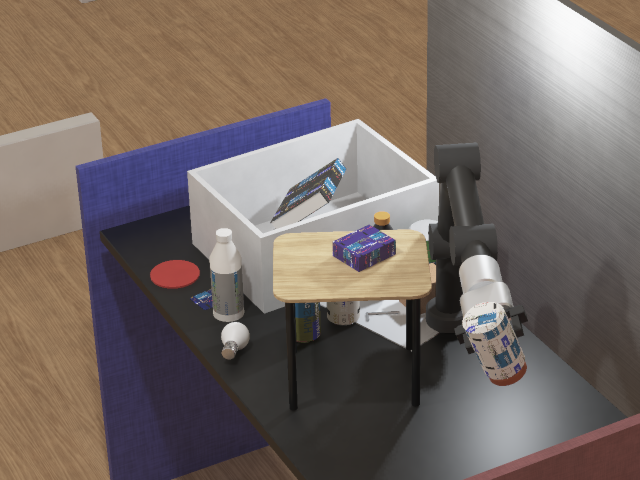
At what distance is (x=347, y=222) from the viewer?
11.296 feet

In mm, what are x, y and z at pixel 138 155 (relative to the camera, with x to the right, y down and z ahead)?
(-378, -176, 3743)

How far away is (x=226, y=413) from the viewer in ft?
13.76

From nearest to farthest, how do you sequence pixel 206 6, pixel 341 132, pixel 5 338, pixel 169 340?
pixel 341 132 → pixel 169 340 → pixel 5 338 → pixel 206 6

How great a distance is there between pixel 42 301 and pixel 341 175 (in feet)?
5.04

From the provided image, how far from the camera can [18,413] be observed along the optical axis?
14.566 feet

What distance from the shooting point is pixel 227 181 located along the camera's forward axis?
11.869 ft

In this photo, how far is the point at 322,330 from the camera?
3385mm

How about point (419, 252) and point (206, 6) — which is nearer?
point (419, 252)

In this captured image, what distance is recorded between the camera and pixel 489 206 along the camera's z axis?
12.649ft

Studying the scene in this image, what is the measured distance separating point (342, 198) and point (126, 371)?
643mm

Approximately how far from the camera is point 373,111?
226.02 inches

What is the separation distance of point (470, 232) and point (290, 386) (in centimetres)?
42.2

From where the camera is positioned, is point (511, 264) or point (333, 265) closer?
point (333, 265)

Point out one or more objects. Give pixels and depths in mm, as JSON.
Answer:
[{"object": "jar", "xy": [495, 343], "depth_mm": 2809}, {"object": "bulb", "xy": [234, 339], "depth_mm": 3299}]

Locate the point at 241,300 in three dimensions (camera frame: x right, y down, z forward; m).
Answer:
(-0.149, 0.115, 3.411)

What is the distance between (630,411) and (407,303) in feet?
1.94

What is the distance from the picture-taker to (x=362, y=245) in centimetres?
311.2
